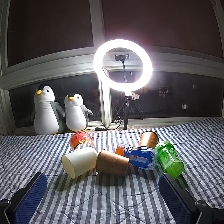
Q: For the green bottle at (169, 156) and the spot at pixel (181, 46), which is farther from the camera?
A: spot at pixel (181, 46)
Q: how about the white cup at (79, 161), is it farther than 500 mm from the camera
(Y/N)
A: N
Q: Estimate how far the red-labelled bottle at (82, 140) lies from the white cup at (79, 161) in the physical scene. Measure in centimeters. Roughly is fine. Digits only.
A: 9
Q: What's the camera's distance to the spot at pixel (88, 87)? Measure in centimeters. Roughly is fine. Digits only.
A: 81
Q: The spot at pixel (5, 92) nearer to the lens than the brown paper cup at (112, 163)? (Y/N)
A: N
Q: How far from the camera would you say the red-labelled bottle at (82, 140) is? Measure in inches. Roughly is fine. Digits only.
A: 18
